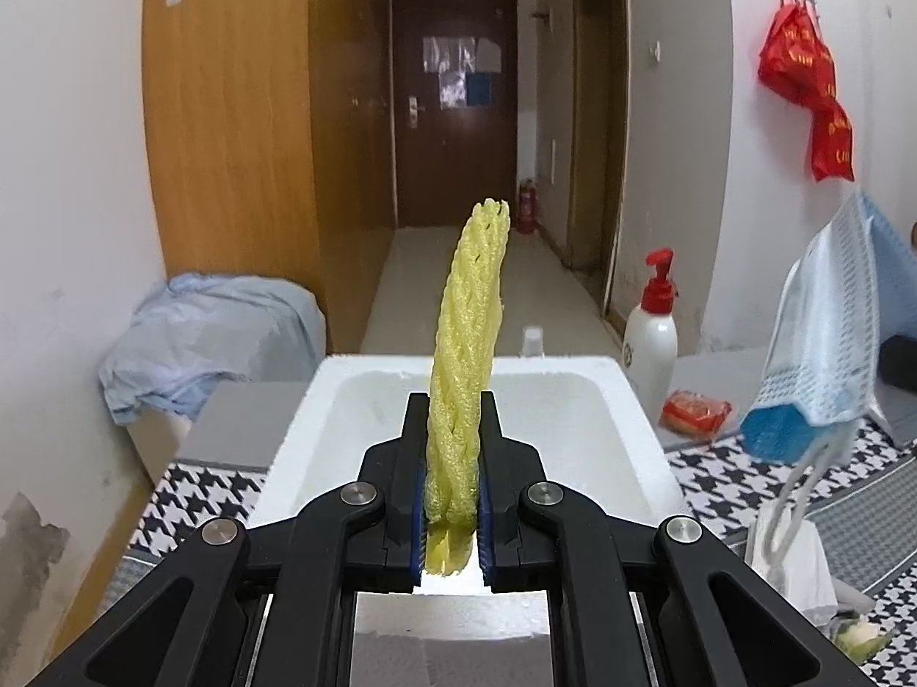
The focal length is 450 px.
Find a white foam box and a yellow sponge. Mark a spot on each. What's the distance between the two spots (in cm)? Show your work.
White foam box: pixel (447, 653), depth ≈ 11.3 cm
Yellow sponge: pixel (468, 322), depth ≈ 11.6 cm
Gap in the image plane ≈ 11.2 cm
Depth gap = 11.6 − 11.3 = 0.3 cm
Total distance = √(gap in the image plane² + depth gap²) = √(11.2² + 0.3²) = 11.2 cm
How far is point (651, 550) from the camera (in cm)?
6.6
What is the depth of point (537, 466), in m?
0.09
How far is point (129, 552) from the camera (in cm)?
26.0
